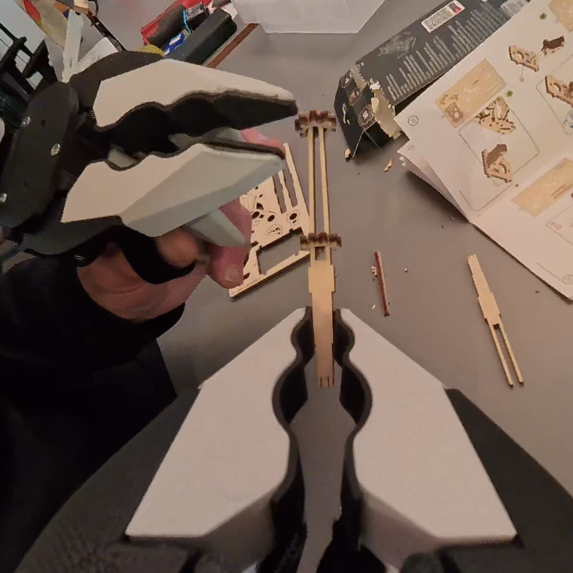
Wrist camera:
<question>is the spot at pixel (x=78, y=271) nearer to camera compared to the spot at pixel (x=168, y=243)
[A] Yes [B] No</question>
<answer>B</answer>
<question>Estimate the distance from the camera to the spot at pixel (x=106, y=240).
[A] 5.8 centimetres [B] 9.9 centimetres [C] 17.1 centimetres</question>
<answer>C</answer>
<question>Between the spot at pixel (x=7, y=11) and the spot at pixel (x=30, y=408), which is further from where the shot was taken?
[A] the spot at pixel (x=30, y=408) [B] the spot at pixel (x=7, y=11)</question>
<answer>B</answer>
